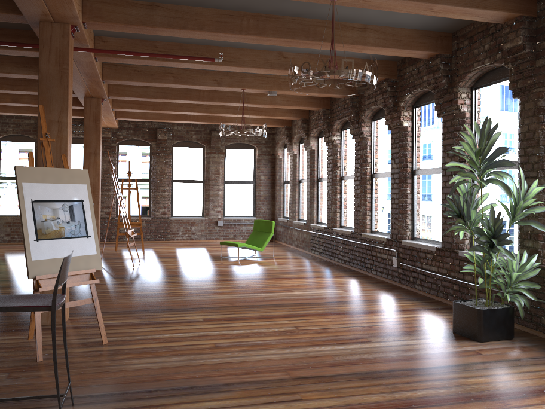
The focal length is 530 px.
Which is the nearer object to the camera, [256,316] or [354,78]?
[354,78]

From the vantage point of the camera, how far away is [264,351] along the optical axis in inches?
180

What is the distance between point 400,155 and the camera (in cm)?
795

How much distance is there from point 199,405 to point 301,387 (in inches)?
29.2

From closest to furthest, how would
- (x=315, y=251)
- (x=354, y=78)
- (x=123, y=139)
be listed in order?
1. (x=354, y=78)
2. (x=315, y=251)
3. (x=123, y=139)

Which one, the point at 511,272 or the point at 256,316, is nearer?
the point at 511,272

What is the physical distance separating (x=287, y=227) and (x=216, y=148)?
3.11 metres

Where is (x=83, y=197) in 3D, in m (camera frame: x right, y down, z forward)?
(-1.74, -0.07, 4.93)

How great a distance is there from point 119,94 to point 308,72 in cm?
628

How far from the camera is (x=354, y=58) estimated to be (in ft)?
14.3

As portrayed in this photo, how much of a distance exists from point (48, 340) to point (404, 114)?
5590 mm

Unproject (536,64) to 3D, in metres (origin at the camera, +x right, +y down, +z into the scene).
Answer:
(2.59, -1.37, 5.08)

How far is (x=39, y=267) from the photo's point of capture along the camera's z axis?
4436 mm

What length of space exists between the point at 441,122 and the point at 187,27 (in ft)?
11.9

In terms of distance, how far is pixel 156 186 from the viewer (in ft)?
48.3

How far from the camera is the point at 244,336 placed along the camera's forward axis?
506cm

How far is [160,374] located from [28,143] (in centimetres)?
1188

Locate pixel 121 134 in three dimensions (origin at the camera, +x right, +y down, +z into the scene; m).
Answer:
(-4.09, -1.91, 14.42)

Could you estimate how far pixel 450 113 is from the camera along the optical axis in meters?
6.61

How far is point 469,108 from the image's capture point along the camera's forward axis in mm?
6436

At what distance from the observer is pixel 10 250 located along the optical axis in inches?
490

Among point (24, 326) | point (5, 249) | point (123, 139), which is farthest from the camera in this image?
point (123, 139)

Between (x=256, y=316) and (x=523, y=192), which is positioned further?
(x=256, y=316)
